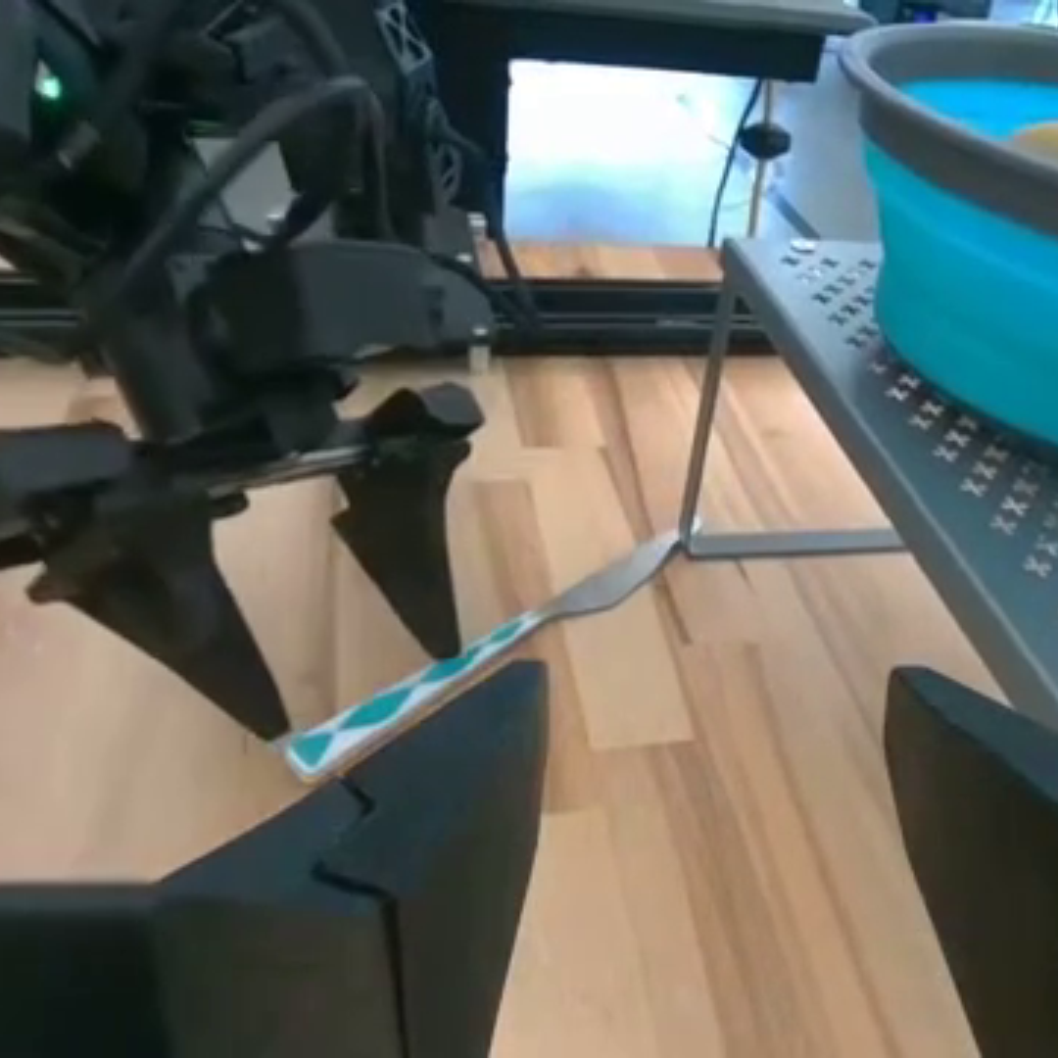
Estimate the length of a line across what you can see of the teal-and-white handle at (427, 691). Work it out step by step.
Actual span ≈ 9.6 cm
Opposite edges: (292, 764), (510, 648)
Span in pixels = sqrt((510 - 292)^2 + (764 - 648)^2) = 247 px
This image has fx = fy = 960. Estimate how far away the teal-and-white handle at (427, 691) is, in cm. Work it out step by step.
Distance = focal length * actual span / span in pixels = 960 * 9.6 / 247 = 37.3 cm
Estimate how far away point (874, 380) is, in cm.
29.0
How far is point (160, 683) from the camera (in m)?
0.359
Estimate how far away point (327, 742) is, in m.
0.345
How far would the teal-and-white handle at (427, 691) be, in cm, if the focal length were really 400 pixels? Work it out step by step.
Distance = focal length * actual span / span in pixels = 400 * 9.6 / 247 = 15.5 cm
